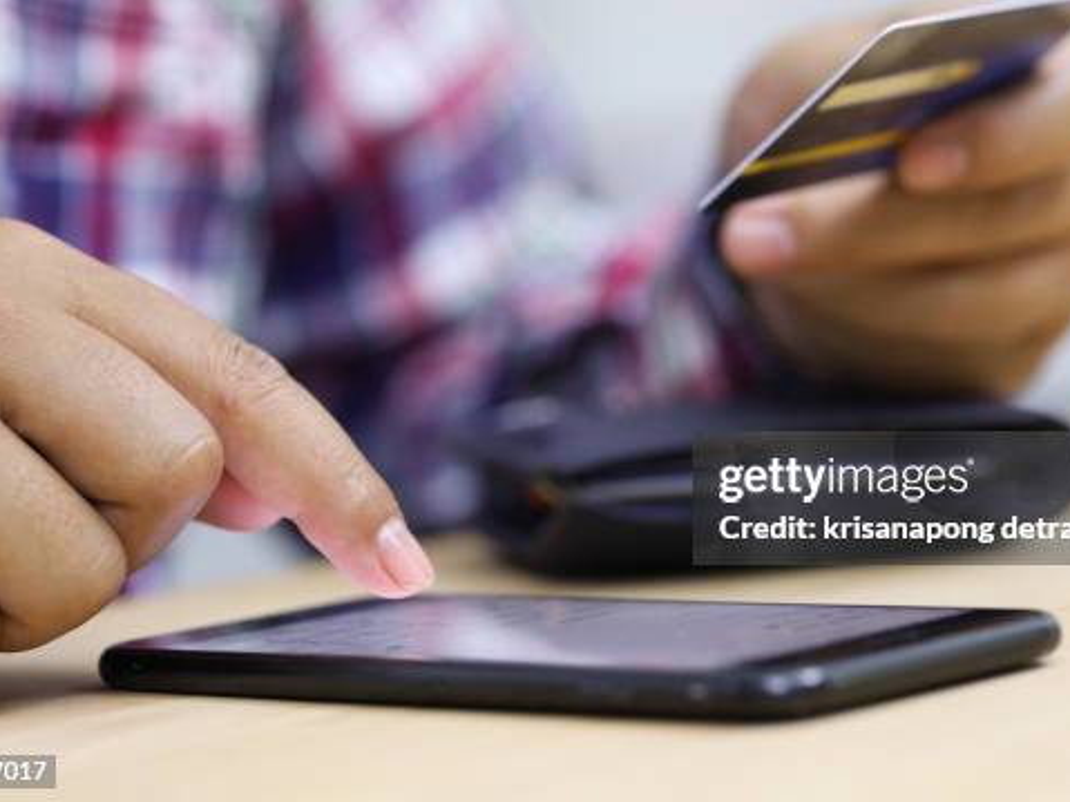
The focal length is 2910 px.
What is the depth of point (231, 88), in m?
0.786
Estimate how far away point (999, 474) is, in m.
0.524
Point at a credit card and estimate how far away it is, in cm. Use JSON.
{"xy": [905, 88], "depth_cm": 50.9}
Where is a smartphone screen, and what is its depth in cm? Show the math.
Pixel: (557, 631)
Edge pixels: (155, 644), (966, 610)
Size in the image = sqrt((966 - 155)^2 + (644 - 610)^2) = 812 px
True size ≈ 11.9 cm
Distance = focal length * true size / size in the image = 2910 * 11.9 / 812 = 42.6 cm
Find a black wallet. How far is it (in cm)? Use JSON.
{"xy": [651, 474], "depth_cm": 53.8}
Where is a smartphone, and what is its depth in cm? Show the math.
Pixel: (590, 655)
Edge pixels: (101, 662), (1053, 642)
Size in the image = sqrt((1053 - 101)^2 + (662 - 642)^2) = 952 px
True size ≈ 13.5 cm
Distance = focal length * true size / size in the image = 2910 * 13.5 / 952 = 41.3 cm
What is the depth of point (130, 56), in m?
0.753
